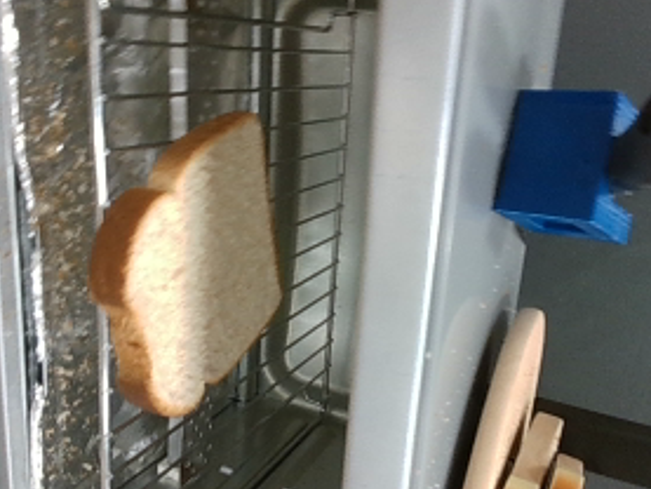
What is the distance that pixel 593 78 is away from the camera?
1.663 ft

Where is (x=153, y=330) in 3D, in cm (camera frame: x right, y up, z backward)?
(-6.2, -3.1, -26.2)

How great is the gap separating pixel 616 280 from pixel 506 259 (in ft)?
0.716

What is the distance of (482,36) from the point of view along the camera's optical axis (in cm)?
23.1

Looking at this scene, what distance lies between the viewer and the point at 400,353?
0.784 ft

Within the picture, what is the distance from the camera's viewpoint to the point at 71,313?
33.4cm

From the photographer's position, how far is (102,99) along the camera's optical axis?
243 mm

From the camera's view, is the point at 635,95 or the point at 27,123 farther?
the point at 635,95

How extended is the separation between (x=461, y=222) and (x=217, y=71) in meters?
0.198

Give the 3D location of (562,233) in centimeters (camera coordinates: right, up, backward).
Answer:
(10.1, 0.4, -30.6)

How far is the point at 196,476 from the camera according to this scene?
40.6 centimetres

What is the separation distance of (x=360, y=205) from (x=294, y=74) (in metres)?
0.091

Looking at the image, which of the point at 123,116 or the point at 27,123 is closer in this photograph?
the point at 27,123

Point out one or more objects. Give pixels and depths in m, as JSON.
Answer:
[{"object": "block", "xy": [565, 161], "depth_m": 0.275}, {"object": "toast", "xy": [189, 259], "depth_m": 0.275}, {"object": "board", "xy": [506, 436], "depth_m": 0.307}, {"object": "rack", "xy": [318, 189], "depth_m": 0.458}]

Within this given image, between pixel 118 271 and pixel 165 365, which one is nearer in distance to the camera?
pixel 118 271

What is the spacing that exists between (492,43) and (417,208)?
0.214 ft

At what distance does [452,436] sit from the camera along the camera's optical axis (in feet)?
0.970

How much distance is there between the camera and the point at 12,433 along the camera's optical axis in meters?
0.295
